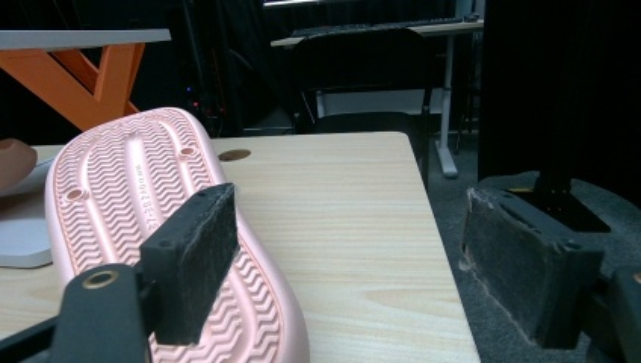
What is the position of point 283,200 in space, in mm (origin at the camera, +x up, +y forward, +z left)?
(-20, 335, 37)

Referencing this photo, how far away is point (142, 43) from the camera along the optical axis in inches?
14.94

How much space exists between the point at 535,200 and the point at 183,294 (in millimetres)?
1390

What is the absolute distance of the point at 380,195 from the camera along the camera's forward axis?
1.069 ft

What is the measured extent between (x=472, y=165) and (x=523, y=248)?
191.5cm

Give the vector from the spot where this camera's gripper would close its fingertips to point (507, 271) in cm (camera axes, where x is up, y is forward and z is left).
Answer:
(-1.5, -3.5, -3.6)

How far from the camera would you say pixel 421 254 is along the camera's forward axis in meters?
0.24

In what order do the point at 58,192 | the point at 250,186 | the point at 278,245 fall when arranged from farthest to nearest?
the point at 250,186
the point at 278,245
the point at 58,192

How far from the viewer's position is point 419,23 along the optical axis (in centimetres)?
164.2

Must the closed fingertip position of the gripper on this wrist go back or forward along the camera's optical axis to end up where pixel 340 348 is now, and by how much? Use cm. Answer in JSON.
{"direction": "forward", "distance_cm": 6.3}

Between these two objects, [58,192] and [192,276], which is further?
[58,192]

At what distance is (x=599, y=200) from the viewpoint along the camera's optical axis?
49.90 inches

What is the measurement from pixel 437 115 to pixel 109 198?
80.09 inches

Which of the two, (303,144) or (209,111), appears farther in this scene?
(209,111)

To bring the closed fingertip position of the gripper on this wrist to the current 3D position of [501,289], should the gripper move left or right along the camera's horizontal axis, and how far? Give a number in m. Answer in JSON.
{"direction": "right", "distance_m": 0.036}

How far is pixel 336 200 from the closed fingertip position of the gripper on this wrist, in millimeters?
213

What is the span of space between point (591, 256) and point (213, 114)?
7.671 ft

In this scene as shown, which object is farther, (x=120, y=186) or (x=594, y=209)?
(x=594, y=209)

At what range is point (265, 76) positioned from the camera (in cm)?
221.2

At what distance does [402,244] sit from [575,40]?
40.88 inches

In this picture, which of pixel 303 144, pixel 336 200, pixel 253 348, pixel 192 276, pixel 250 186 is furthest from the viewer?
pixel 303 144

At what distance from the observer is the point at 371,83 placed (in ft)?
3.17

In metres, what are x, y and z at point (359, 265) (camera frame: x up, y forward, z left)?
(-0.060, 0.234, -0.028)

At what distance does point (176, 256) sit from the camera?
6.3 cm

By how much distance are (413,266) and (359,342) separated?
0.07 meters

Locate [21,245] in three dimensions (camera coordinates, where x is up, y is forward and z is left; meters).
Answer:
(-0.055, 0.275, 0.251)

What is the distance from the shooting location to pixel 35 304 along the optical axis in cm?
22.6
